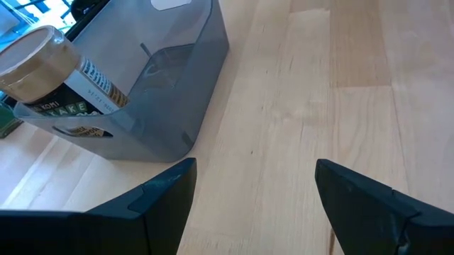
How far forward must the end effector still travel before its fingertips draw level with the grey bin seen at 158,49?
9.8in.
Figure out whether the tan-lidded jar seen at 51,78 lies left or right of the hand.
Left, as far as I can tell.
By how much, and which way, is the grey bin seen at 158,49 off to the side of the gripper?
From here, 4.4in to the left.
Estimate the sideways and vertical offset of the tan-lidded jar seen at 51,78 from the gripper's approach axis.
Shift 5.3in to the left and 1.4in up.
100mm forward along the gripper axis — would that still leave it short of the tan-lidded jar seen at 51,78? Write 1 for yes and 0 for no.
0
